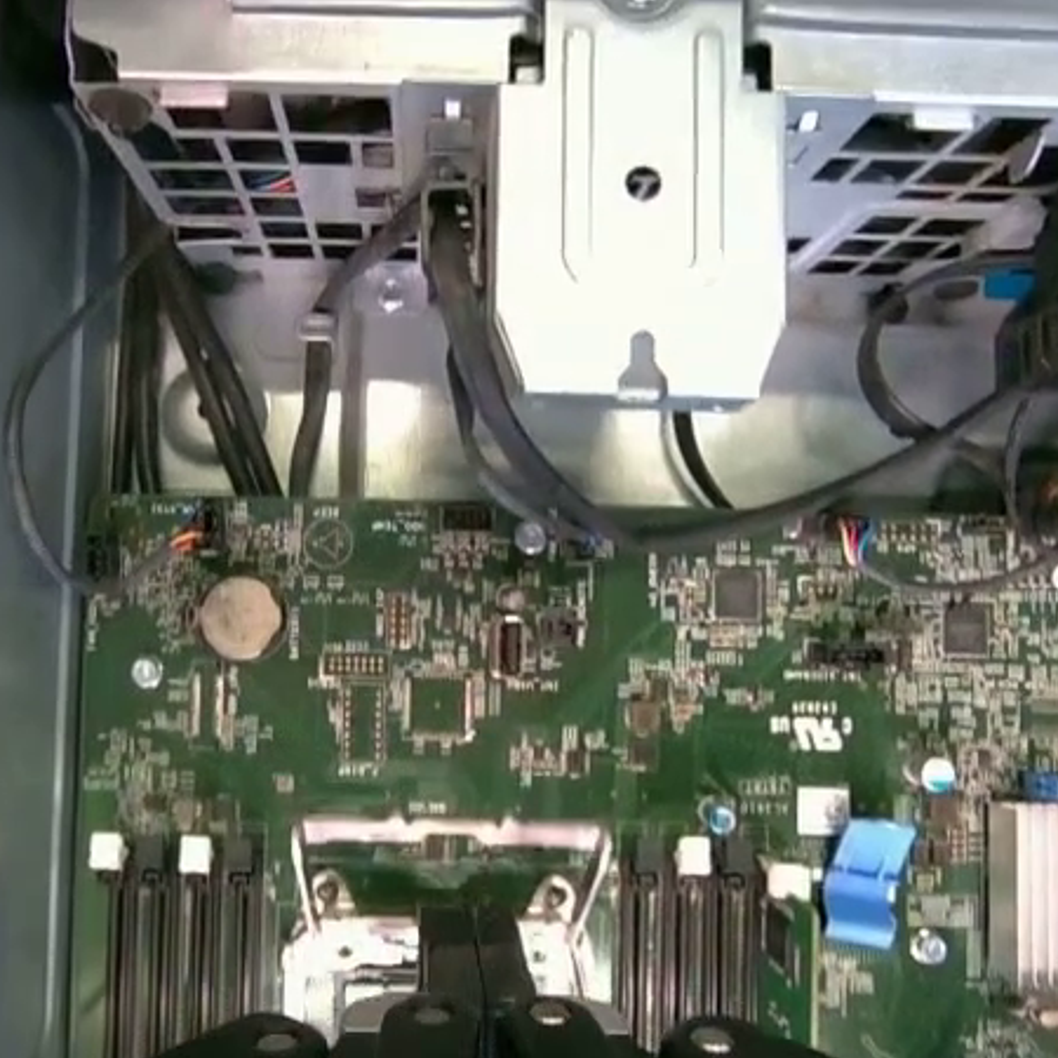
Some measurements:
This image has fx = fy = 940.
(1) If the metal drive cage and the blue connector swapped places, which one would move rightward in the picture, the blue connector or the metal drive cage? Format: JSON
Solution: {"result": "the metal drive cage"}
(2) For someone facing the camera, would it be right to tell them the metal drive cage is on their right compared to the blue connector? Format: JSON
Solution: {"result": "yes"}
